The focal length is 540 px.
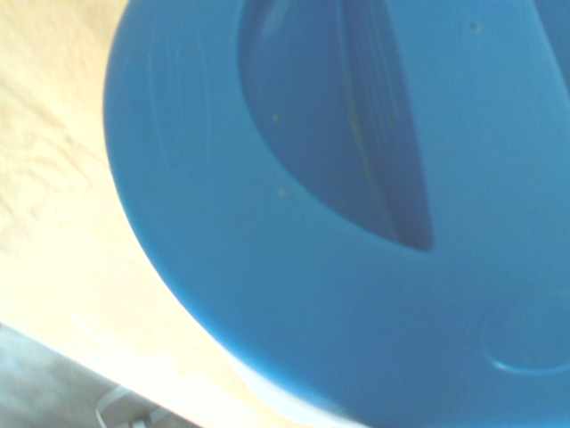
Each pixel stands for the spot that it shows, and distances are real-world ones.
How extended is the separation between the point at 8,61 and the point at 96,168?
8.3cm

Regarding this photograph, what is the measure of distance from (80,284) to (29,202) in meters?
0.082

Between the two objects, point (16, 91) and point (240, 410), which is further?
point (240, 410)

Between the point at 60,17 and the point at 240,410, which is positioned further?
the point at 240,410

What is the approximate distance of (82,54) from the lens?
31.7 cm

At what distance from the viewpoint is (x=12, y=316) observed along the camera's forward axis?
0.419m

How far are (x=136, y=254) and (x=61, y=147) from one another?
101 millimetres

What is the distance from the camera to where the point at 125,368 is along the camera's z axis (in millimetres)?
482

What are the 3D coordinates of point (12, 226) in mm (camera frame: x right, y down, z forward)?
(-188, 12, 375)

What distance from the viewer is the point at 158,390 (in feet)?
1.677

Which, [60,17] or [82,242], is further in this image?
[82,242]

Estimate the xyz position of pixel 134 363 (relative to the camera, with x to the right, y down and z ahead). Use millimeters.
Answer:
(-135, 136, 481)

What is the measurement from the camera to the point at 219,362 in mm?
509

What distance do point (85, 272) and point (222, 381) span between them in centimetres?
19.0

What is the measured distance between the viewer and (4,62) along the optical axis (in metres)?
0.311

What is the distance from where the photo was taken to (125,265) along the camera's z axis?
1.361 ft

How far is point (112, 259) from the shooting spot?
0.409 m
